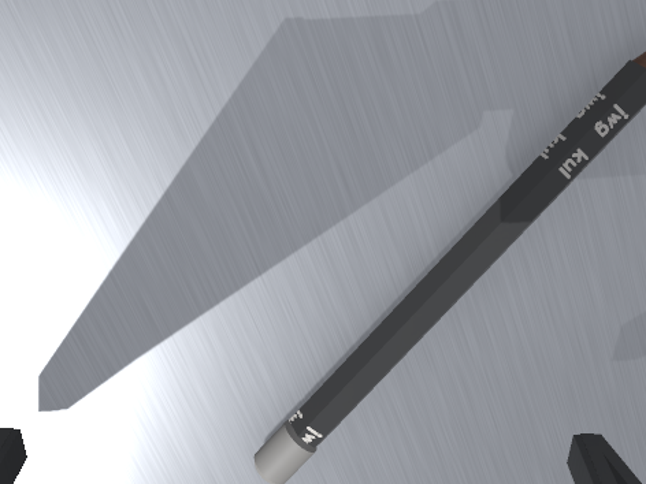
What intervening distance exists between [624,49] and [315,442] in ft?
0.260

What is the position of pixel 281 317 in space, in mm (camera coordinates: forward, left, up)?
(116, 7, -12)

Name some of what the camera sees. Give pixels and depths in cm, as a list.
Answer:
- pencil [471, 256]: 10.8 cm

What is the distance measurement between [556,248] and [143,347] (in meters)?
0.070

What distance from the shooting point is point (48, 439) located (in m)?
0.119

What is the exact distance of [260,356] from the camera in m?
0.118

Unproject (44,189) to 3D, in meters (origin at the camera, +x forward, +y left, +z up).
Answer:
(0.107, 0.042, 0.008)

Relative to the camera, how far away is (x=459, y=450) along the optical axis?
0.414ft

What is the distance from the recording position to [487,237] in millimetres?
107

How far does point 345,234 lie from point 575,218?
38 millimetres

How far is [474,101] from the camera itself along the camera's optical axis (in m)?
0.108

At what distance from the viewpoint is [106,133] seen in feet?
0.345

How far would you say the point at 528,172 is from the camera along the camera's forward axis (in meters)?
0.107

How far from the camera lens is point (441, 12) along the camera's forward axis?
0.340 ft
